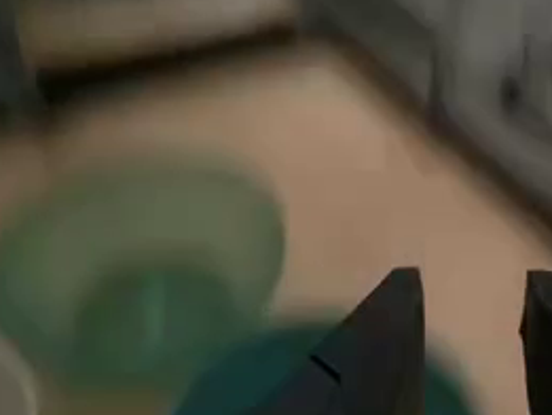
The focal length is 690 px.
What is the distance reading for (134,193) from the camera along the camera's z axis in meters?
0.49

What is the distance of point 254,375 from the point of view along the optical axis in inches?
14.19

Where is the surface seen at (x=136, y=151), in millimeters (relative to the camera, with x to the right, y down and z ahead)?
(-100, -42, 529)

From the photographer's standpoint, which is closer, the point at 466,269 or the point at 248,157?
the point at 466,269

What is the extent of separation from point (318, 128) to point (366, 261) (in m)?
0.14

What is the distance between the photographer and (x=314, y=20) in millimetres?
657

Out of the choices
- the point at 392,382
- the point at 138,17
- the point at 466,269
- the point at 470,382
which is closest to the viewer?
the point at 392,382

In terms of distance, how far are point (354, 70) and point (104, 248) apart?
0.27m

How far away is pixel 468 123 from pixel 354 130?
0.314 ft

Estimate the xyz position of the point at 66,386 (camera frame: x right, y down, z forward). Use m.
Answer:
(-0.110, 0.096, 0.398)

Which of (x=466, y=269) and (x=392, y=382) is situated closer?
(x=392, y=382)

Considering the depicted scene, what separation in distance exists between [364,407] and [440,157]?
0.48 metres

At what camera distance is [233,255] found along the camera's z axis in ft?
1.49

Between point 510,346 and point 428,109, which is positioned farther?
point 428,109

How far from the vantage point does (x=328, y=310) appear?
42.7 centimetres

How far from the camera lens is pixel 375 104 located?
0.57m

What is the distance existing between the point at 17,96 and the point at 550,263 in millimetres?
426

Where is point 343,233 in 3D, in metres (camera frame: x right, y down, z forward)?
(0.048, 0.018, 0.470)

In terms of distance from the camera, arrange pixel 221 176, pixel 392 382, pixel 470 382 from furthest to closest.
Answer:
pixel 221 176 → pixel 470 382 → pixel 392 382

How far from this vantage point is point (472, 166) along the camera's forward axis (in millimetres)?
512

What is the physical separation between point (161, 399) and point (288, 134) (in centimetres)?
23.3

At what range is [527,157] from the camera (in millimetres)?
511

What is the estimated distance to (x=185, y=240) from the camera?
1.525 ft
